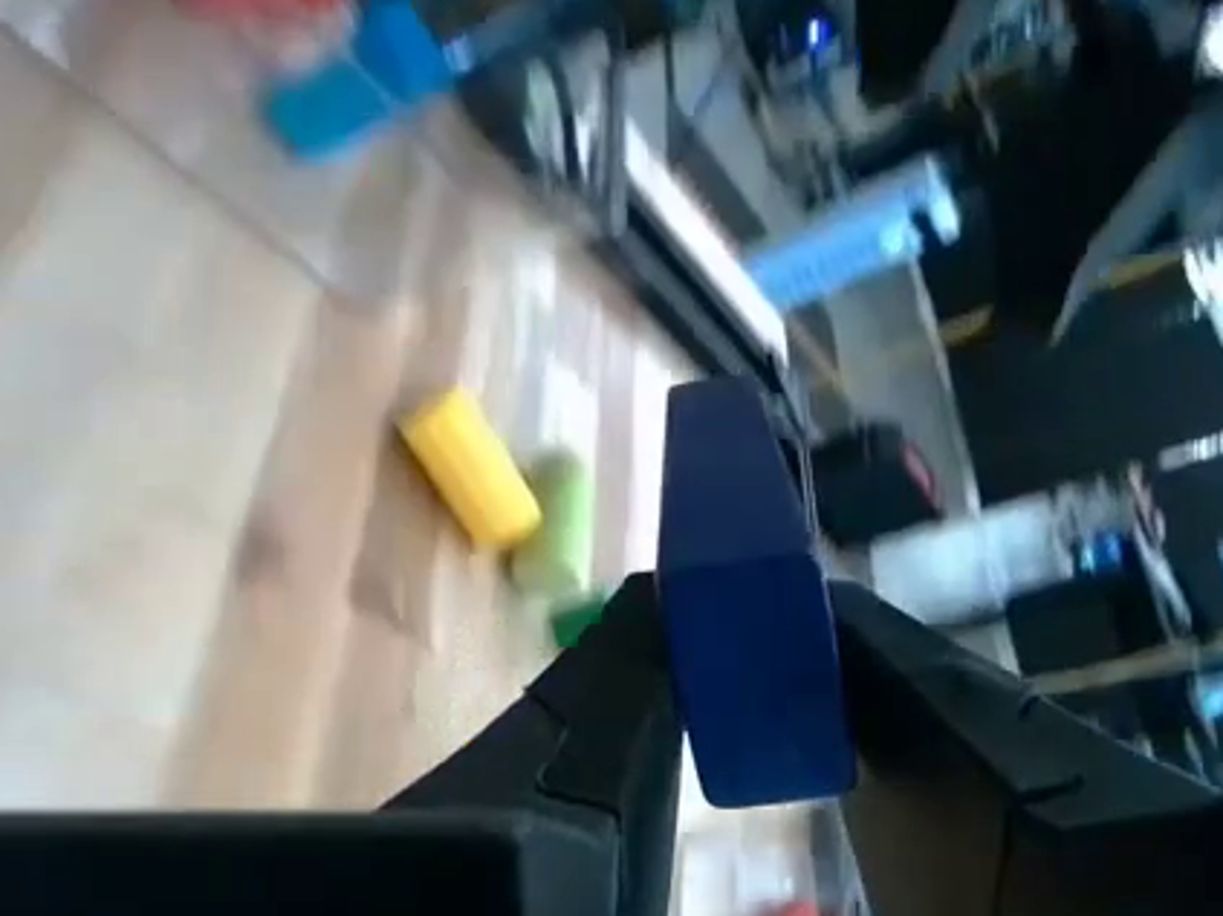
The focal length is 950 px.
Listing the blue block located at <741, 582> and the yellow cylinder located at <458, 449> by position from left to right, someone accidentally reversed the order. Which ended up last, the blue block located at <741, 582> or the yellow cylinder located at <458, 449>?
the yellow cylinder

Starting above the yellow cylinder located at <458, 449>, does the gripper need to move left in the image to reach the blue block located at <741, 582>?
no

